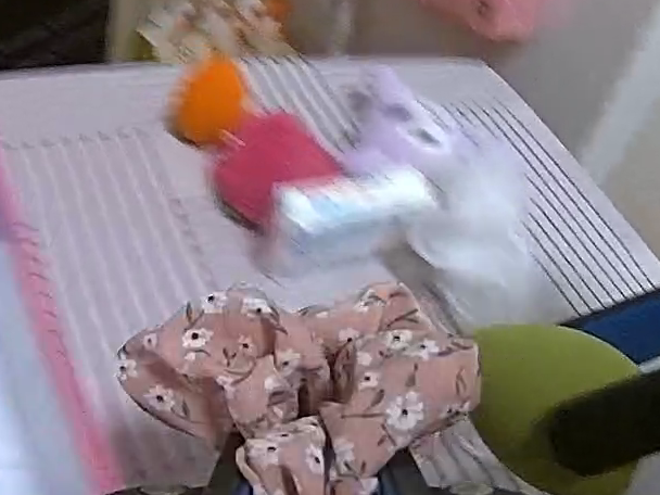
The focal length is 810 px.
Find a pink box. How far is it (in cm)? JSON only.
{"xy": [7, 426], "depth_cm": 28.2}
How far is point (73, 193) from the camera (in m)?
0.382
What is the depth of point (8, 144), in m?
0.394
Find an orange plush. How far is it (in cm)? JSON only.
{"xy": [212, 92], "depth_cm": 40.4}
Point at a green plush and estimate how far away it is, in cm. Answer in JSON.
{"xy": [531, 366], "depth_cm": 19.1}
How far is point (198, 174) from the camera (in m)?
0.413
